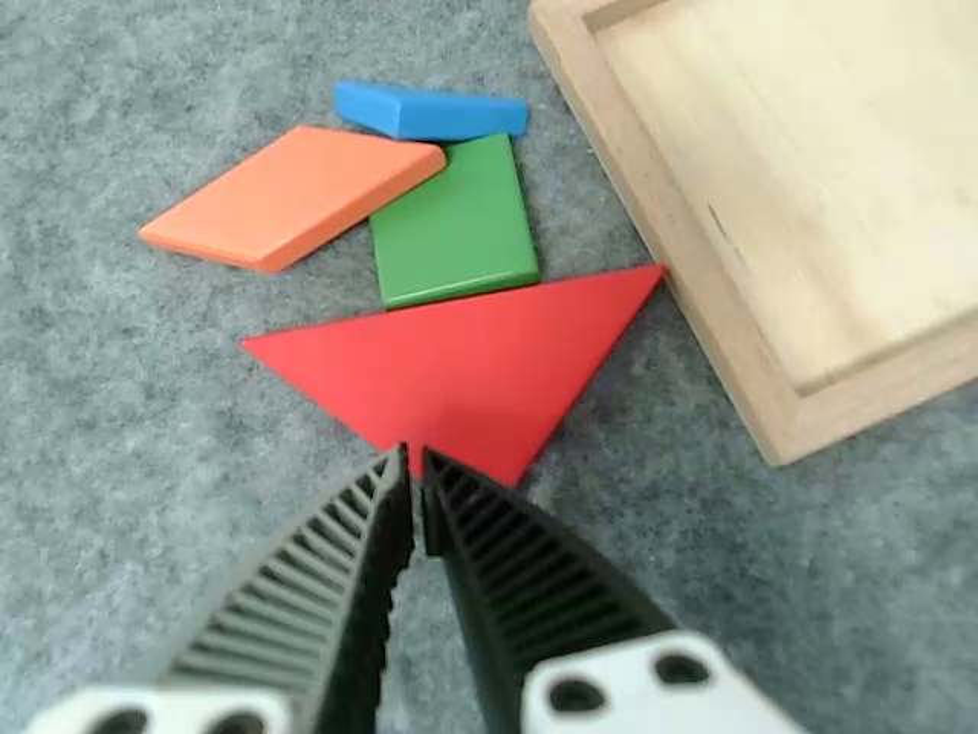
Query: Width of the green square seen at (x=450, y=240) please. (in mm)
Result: 36
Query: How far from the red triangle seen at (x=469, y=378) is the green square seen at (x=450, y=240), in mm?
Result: 34
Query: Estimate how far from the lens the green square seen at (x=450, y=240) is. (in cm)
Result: 16.0
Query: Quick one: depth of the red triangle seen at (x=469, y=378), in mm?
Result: 149
